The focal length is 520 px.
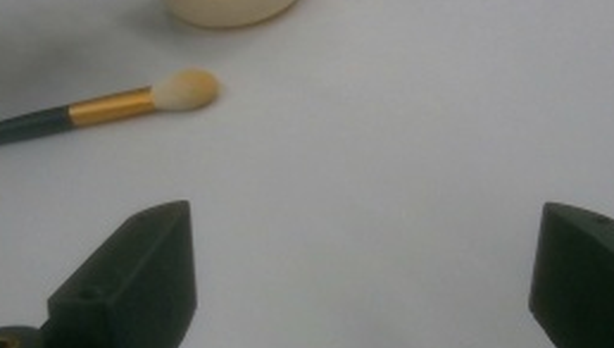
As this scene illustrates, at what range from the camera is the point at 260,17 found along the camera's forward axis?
33.8cm

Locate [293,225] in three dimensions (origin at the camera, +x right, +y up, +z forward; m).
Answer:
(-0.006, -0.023, 0.228)

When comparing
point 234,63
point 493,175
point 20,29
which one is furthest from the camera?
point 20,29

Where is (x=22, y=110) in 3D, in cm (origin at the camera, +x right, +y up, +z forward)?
(-16.7, 3.7, 30.8)

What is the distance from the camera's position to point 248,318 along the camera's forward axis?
0.199 meters

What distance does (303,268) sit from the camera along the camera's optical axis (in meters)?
0.212

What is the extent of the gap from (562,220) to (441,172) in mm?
151

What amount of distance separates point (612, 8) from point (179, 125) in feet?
0.884

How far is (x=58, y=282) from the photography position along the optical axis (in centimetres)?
22.0

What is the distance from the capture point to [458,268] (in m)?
0.204

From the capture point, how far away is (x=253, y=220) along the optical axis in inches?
9.14

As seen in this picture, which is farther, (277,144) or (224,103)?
(224,103)

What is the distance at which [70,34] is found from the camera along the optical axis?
1.189ft

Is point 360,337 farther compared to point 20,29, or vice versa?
point 20,29

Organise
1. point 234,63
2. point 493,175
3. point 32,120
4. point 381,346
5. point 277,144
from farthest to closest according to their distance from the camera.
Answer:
point 234,63 → point 32,120 → point 277,144 → point 493,175 → point 381,346

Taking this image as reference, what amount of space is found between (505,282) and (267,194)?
4.33 inches

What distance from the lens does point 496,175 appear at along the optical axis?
0.235m

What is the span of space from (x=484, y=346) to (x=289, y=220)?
96 millimetres

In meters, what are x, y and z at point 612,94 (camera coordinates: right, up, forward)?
(0.157, 0.041, 0.264)

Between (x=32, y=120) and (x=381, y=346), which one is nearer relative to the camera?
(x=381, y=346)

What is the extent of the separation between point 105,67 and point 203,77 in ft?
0.268

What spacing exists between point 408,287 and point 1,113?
10.12 inches

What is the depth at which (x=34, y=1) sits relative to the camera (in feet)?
1.322
